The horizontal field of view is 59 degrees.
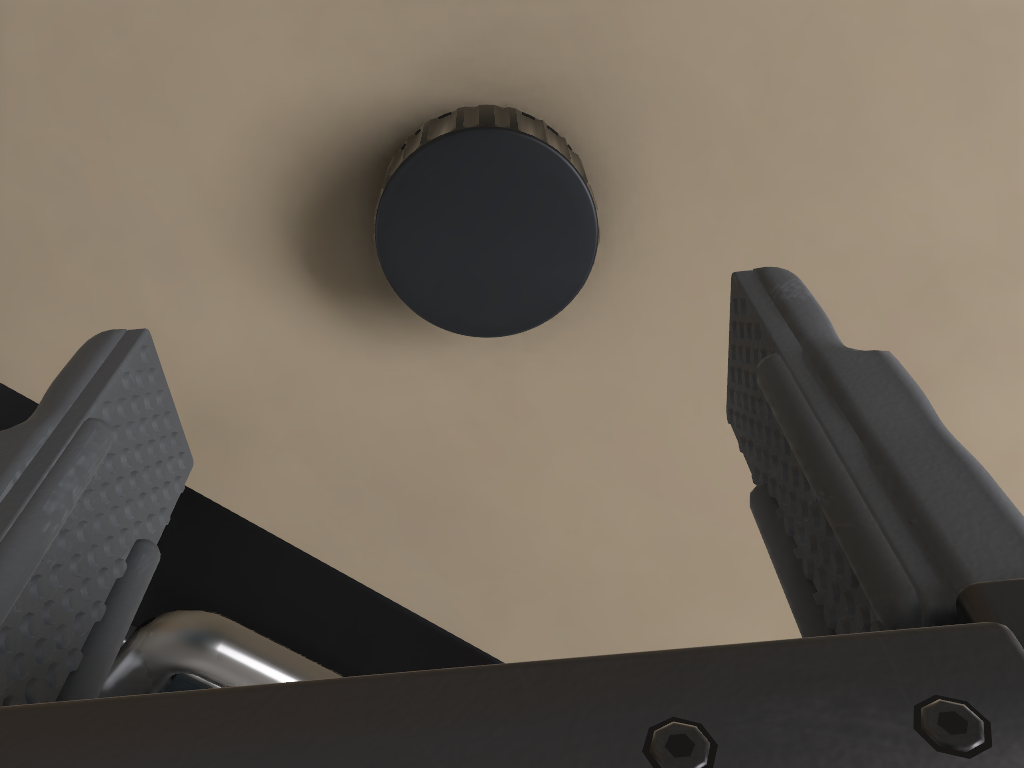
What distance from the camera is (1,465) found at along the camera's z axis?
0.371 ft

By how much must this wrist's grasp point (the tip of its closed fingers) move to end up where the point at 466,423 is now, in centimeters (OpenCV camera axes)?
(-0.4, 1.5, 14.4)

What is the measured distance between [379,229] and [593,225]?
0.06 metres

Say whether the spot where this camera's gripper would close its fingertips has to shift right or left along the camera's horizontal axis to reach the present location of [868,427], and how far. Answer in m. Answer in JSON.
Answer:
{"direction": "right", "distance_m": 0.052}

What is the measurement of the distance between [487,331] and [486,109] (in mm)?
60

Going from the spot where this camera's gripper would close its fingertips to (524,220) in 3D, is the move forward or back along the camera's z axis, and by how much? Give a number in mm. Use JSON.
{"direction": "forward", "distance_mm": 85}

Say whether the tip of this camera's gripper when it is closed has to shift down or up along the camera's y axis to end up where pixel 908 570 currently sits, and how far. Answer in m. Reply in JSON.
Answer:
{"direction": "down", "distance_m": 0.020}

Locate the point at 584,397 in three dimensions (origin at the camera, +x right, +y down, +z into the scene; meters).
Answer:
(0.024, 0.004, 0.293)

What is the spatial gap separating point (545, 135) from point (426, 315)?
0.06 metres

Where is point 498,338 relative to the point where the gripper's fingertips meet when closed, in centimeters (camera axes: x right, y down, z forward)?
(0.7, -1.2, 12.8)

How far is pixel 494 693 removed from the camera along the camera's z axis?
64 mm

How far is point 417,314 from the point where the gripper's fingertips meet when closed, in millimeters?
102

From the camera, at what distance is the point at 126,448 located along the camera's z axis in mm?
135

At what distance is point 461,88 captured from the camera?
24.2cm

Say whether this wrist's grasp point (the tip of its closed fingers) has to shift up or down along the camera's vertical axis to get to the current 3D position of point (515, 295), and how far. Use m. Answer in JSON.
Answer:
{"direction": "up", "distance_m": 0.022}

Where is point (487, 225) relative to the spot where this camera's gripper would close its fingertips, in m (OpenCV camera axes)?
(0.004, -0.040, 0.085)

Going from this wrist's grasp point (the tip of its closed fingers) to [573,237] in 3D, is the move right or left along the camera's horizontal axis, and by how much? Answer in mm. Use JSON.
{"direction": "right", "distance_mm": 27}

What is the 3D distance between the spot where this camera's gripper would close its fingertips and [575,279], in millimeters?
102

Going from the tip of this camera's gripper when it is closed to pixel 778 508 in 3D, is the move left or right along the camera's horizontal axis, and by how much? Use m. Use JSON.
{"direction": "right", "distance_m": 0.048}

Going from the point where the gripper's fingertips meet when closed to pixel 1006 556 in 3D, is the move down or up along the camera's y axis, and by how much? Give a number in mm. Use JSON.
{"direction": "down", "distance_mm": 18}
